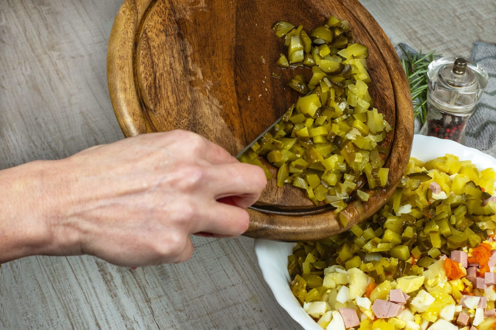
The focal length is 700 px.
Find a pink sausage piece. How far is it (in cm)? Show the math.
Location: (386, 308)
Endpoints: (372, 307), (403, 311)
Size in the image = sqrt((403 - 372)^2 + (311 - 307)^2) = 31 px
Actual size ≈ 2.4 cm
Depth = focal length * actual size / size in the image = 700 * 2.4 / 31 = 54.2 cm
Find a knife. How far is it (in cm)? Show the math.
Location: (265, 131)
Endpoints: (236, 157), (313, 89)
Size in the image = sqrt((313 - 236)^2 + (157 - 89)^2) = 103 px
Actual size ≈ 8.2 cm
Depth = focal length * actual size / size in the image = 700 * 8.2 / 103 = 55.7 cm
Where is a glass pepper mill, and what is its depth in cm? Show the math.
Location: (452, 97)
Endpoints: (441, 137), (463, 58)
Size in the image = sqrt((463 - 441)^2 + (137 - 58)^2) = 82 px
Actual size ≈ 8.2 cm
Depth = focal length * actual size / size in the image = 700 * 8.2 / 82 = 70.0 cm
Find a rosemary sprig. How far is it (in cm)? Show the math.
Location: (418, 79)
Endpoints: (416, 53), (421, 123)
Size in the image = sqrt((421 - 416)^2 + (123 - 53)^2) = 70 px
Actual size ≈ 7.8 cm
Depth = focal length * actual size / size in the image = 700 * 7.8 / 70 = 78.0 cm
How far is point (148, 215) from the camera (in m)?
0.411
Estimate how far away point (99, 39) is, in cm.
78.5
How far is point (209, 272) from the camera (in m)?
0.624
